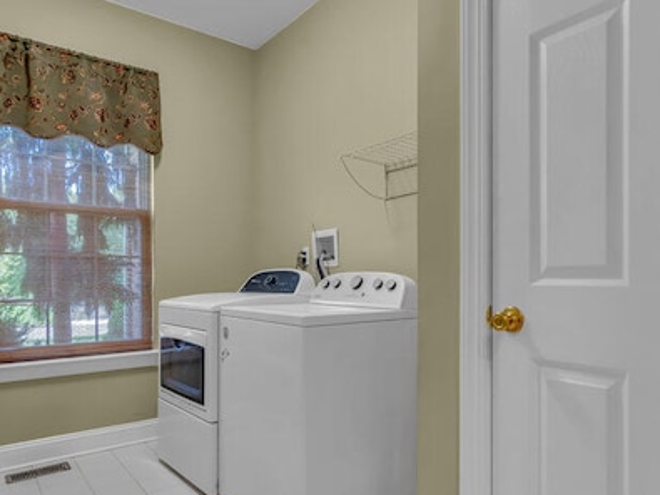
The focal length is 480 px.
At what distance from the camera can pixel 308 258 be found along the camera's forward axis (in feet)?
9.97

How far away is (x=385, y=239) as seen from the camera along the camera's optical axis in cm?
253

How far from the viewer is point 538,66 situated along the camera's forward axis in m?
1.17

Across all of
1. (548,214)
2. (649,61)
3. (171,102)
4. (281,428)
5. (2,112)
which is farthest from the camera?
(171,102)

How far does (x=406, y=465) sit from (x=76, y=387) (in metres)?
2.03

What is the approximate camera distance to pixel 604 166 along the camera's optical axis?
1019 mm

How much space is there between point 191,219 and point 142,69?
0.99 m

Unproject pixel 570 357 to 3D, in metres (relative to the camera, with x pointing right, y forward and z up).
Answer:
(0.54, 1.05, -0.25)

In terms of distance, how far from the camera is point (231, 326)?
2.14 meters

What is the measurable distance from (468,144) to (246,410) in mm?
1412

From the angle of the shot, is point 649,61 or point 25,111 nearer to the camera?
point 649,61

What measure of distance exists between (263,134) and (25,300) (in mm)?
1859

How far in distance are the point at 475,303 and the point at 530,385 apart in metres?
0.25

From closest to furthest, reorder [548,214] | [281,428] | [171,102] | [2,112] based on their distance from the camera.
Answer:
[548,214] < [281,428] < [2,112] < [171,102]

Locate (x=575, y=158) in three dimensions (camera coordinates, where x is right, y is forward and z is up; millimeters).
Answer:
(552, 1071, 198)

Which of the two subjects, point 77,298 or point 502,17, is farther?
point 77,298

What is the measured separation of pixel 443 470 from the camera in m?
1.38

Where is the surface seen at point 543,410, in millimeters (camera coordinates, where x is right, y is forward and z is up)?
(509, 1104, -389)

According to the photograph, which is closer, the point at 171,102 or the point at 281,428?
the point at 281,428

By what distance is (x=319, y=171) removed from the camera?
301cm

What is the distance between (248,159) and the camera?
144 inches

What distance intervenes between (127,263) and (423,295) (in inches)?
89.5

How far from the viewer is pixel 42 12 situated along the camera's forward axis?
289 cm
